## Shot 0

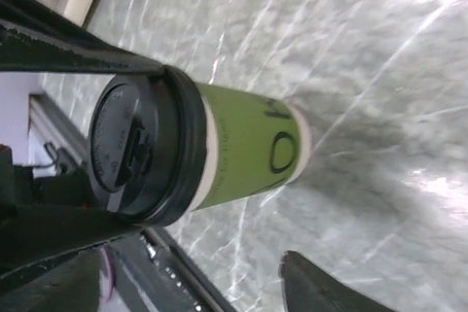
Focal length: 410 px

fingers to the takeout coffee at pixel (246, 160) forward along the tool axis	3 inches
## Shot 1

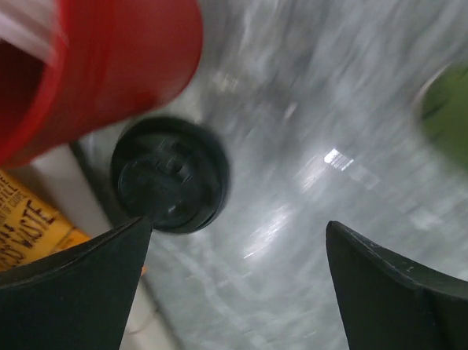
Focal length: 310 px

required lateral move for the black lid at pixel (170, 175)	Left
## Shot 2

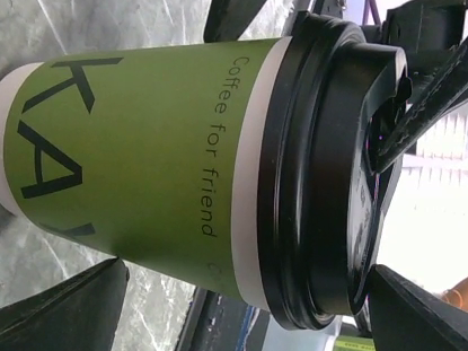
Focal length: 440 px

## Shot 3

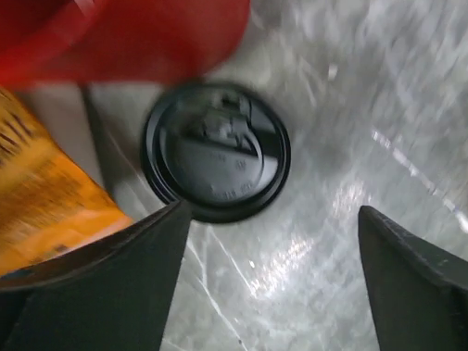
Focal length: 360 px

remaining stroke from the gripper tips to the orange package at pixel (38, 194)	1 inch
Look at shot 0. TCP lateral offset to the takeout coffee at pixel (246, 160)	Right: 1 inch
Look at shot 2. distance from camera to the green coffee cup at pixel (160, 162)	4 inches
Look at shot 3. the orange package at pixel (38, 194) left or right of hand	Left
